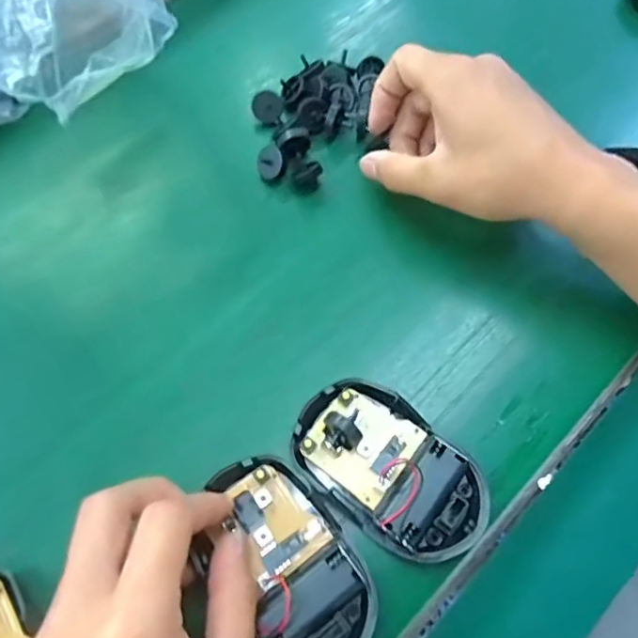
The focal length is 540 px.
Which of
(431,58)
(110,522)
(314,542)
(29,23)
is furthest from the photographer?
(29,23)

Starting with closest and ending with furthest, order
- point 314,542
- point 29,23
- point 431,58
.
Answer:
point 314,542 < point 431,58 < point 29,23

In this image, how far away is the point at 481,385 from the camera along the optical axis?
0.922 feet

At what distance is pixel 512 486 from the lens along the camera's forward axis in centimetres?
26.1

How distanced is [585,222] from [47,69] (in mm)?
295

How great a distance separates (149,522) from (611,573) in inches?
8.08

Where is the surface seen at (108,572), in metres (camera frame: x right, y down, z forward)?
(-0.072, 0.088, 0.189)

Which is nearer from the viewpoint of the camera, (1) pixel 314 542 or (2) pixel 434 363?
(1) pixel 314 542

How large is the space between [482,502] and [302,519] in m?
0.08

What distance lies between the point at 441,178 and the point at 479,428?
0.13 metres

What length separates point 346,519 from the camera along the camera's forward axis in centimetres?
25.4

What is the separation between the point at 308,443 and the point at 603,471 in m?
0.14

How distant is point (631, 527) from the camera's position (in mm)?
246

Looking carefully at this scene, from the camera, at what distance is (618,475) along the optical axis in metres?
0.26

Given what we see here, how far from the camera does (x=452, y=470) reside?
252 millimetres

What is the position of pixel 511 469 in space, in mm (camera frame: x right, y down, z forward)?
(96, 75, 264)

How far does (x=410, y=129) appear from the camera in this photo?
0.32m

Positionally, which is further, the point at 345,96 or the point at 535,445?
the point at 345,96

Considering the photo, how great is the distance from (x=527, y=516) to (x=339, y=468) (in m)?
0.09

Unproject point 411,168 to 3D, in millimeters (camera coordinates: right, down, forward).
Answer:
(49, -79, 286)

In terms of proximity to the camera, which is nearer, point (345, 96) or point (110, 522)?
point (110, 522)

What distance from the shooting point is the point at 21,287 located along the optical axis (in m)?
0.41

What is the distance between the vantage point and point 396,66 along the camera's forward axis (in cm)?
29.7
